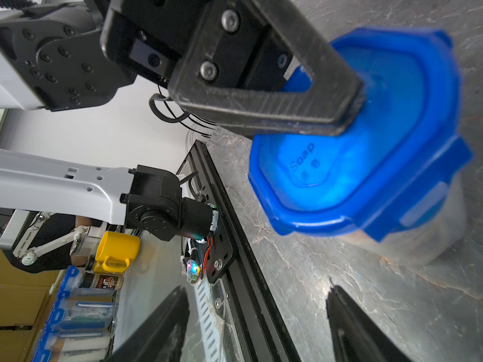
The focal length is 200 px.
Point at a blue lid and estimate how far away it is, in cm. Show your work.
Position in the image: (346, 182)
Edge pixels: (358, 229), (363, 28)
Span in pixels = √((363 - 358)² + (229 - 28)²) = 201 px
Actual span ≈ 7.5 cm
Depth = focal length × actual span / span in pixels = 200 × 7.5 / 201 = 7.5 cm
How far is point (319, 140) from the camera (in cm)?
8.1
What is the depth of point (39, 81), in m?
0.148
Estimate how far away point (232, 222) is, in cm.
34.9
